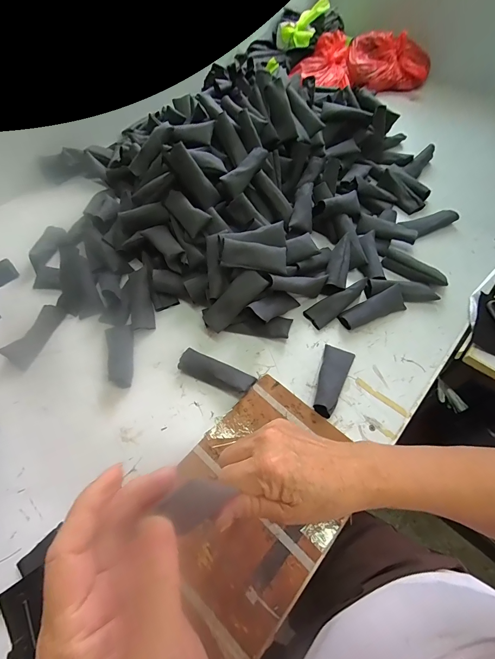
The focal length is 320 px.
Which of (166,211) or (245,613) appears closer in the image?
(245,613)

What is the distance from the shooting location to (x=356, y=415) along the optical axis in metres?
0.427

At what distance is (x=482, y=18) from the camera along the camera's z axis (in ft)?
3.459

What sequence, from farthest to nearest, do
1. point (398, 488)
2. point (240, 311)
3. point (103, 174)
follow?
1. point (103, 174)
2. point (240, 311)
3. point (398, 488)

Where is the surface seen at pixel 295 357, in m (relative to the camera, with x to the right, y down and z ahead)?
(0.071, 0.042, 0.478)

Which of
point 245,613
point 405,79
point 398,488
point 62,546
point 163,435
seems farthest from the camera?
point 405,79

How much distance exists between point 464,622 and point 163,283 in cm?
50.7

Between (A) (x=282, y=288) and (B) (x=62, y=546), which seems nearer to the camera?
(B) (x=62, y=546)

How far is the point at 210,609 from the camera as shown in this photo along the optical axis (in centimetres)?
31.5

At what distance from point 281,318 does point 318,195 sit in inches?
10.42

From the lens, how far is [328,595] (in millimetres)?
395

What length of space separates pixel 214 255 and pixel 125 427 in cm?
27.0

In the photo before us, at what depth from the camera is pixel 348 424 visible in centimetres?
42.1

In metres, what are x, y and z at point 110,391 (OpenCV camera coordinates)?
(-0.192, 0.086, 0.451)

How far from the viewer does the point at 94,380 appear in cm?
46.0

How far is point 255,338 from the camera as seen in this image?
1.631 feet

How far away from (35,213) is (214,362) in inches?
20.86

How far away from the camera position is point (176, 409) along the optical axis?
43.6 centimetres

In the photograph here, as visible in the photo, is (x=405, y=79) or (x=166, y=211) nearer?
(x=166, y=211)

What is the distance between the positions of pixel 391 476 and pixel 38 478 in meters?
0.406

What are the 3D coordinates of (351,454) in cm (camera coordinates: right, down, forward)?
(7.8, 9.4, 24.2)

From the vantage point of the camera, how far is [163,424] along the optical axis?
425 mm

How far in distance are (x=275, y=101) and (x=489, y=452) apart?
0.646 metres
